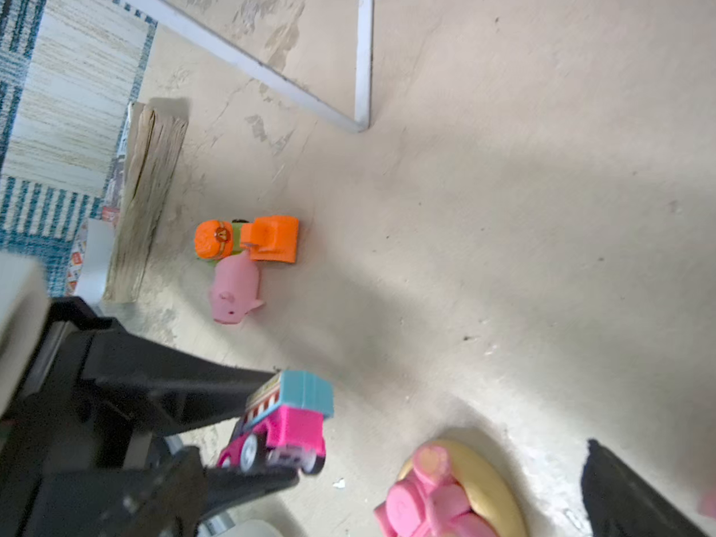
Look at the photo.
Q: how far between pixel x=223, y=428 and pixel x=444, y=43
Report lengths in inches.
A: Roughly 11 inches
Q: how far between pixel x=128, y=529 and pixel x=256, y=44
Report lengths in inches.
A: Roughly 14 inches
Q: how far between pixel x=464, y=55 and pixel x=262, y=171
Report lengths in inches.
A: Roughly 7 inches
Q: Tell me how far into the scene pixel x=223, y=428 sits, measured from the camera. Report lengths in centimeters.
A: Roughly 31 centimeters
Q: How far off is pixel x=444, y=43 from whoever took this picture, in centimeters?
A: Roughly 21 centimeters
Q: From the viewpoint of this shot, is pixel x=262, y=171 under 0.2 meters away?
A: Nope
